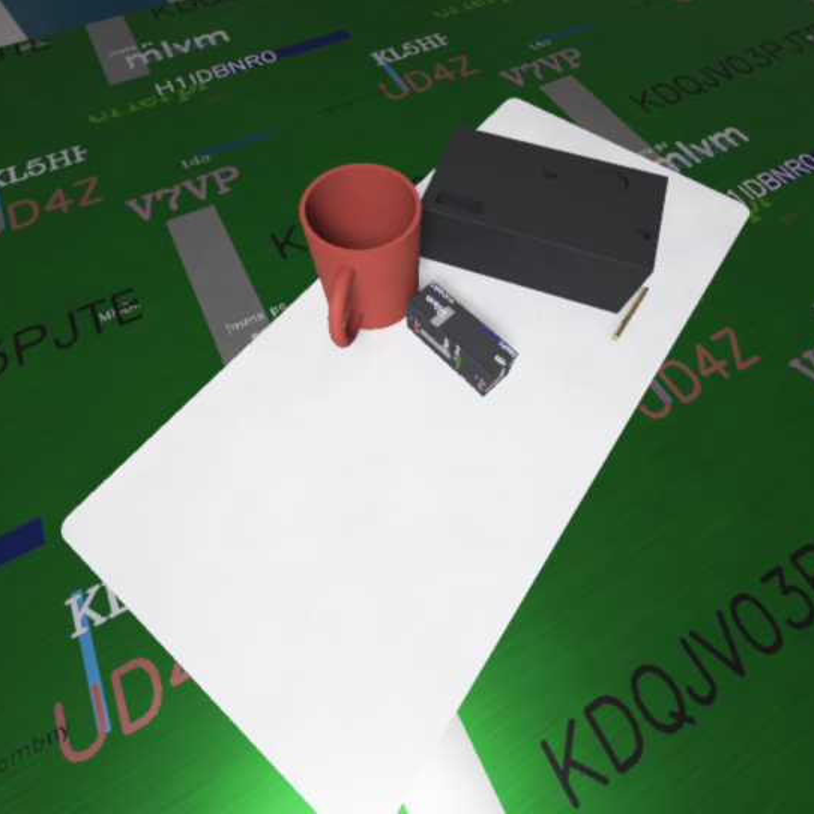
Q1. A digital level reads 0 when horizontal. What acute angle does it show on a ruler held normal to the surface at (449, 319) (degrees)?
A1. 90

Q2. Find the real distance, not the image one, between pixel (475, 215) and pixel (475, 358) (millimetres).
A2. 103

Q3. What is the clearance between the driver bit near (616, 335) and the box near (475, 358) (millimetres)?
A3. 85

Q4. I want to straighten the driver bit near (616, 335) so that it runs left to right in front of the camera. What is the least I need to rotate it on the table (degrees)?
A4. 53

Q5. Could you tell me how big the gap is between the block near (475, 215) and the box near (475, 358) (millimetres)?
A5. 43

